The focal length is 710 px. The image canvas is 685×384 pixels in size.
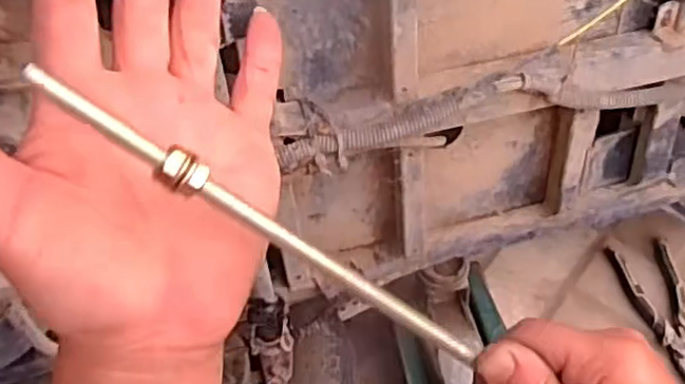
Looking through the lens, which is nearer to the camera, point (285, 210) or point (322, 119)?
point (322, 119)

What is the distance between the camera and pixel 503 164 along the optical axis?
66.0cm

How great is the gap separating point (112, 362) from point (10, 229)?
0.190 feet

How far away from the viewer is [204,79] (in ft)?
0.89

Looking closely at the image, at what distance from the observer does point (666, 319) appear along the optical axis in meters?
0.81

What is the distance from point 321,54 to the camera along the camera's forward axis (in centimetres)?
54.0

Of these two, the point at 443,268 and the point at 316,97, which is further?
the point at 443,268

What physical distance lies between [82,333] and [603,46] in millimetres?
488

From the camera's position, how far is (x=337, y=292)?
0.65 m

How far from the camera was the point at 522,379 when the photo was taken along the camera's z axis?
276 millimetres

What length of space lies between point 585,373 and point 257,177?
146 mm

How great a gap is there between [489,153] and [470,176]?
0.100 feet

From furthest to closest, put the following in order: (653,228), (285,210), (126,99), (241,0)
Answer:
(653,228), (285,210), (241,0), (126,99)

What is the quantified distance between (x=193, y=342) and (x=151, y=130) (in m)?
0.08

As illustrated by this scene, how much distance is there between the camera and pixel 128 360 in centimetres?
25.2

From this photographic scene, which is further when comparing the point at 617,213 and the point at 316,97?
the point at 617,213

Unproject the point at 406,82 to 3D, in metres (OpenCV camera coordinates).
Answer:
(0.049, -0.083, 0.533)

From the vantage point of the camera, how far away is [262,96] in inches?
11.20

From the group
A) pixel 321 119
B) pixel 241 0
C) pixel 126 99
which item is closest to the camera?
pixel 126 99

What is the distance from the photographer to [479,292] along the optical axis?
783 mm

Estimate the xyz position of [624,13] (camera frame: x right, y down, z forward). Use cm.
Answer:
(23.9, -15.2, 58.2)

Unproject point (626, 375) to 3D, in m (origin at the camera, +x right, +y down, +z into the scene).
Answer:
(0.107, 0.069, 0.262)

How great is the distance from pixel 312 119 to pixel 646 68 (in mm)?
286
